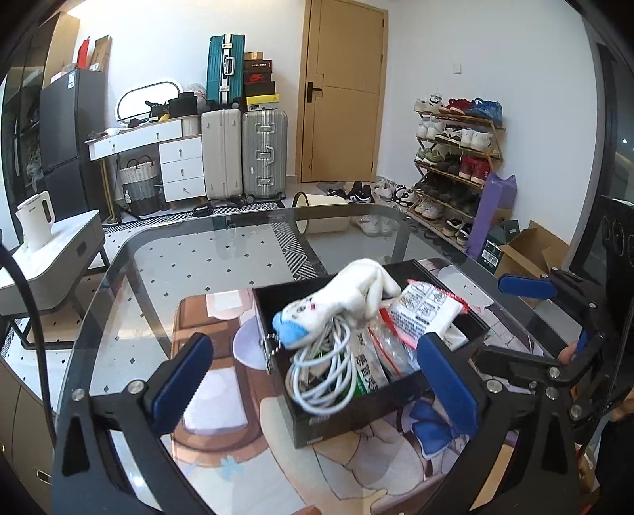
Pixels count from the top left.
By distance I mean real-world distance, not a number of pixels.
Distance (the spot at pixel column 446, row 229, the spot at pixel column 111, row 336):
180 cm
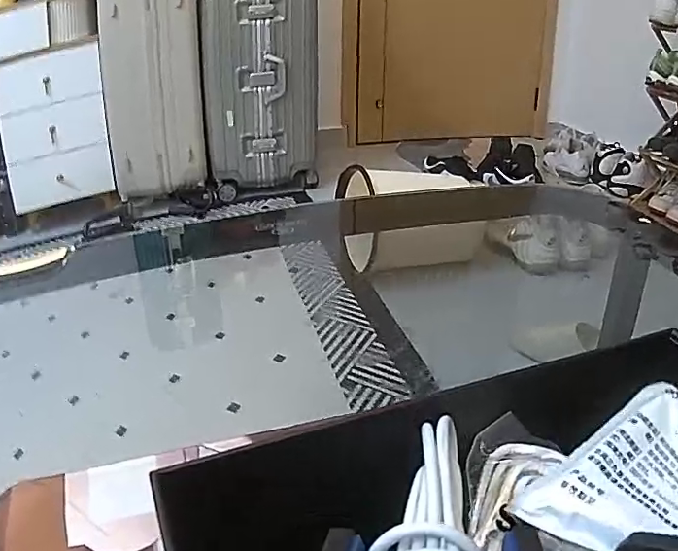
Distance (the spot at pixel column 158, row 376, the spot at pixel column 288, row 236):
20 cm
